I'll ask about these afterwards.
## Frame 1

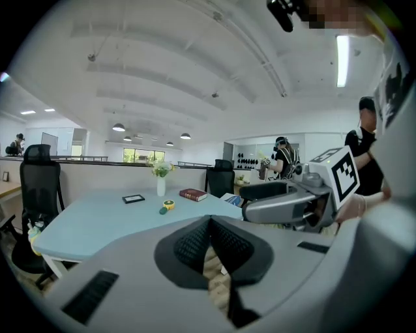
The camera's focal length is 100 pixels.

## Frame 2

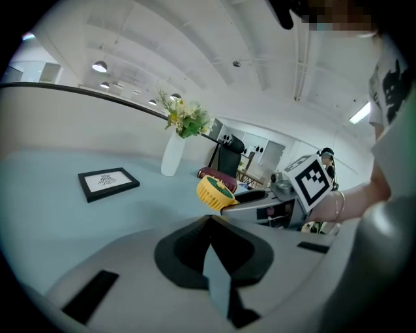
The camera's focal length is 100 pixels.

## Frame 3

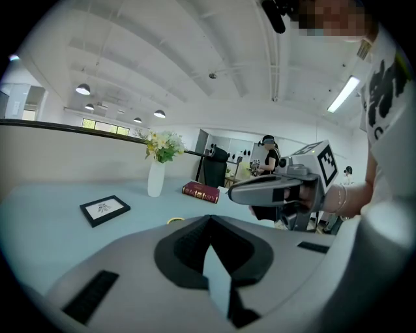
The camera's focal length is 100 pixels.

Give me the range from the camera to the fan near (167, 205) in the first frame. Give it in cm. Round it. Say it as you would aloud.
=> sixty centimetres
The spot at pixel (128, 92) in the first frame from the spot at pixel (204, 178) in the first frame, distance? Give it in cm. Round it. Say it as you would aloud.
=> four hundred sixty-eight centimetres
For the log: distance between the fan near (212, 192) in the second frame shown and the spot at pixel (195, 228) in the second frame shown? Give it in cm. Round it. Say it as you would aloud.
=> nine centimetres
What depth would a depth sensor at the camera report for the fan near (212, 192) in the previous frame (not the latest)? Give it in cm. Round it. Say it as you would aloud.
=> sixteen centimetres
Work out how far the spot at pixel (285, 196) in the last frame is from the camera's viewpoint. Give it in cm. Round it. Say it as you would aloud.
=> ten centimetres
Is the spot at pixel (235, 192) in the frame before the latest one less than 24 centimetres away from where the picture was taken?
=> no
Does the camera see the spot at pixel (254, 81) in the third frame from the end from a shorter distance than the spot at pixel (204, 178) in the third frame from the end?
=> no
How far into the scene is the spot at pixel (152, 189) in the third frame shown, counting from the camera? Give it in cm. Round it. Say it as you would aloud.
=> forty-three centimetres
